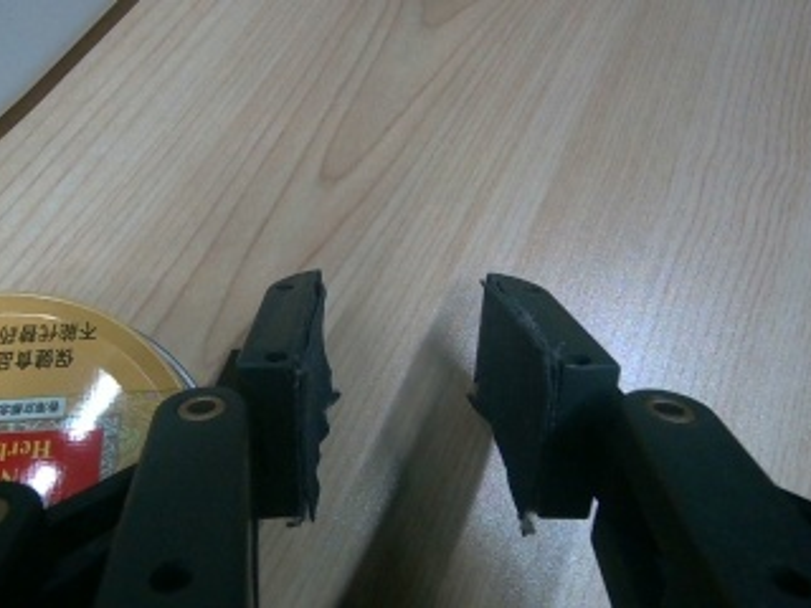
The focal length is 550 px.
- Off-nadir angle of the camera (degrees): 25
